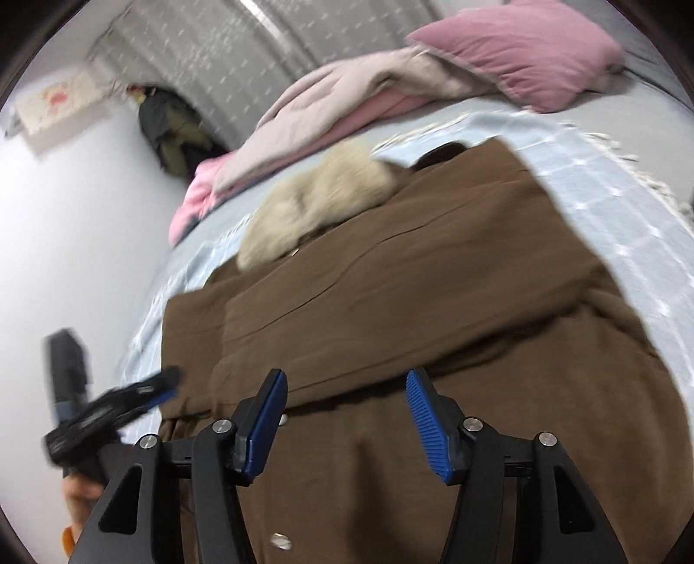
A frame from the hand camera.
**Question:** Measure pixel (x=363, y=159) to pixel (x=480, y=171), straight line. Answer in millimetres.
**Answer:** roughly 138 millimeters

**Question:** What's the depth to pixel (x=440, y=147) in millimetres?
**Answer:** roughly 292 millimeters

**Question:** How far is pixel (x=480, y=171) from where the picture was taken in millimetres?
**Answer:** roughly 239 millimeters

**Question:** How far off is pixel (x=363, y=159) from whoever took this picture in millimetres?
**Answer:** roughly 292 millimeters

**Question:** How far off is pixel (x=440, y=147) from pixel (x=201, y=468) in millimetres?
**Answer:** roughly 376 millimeters

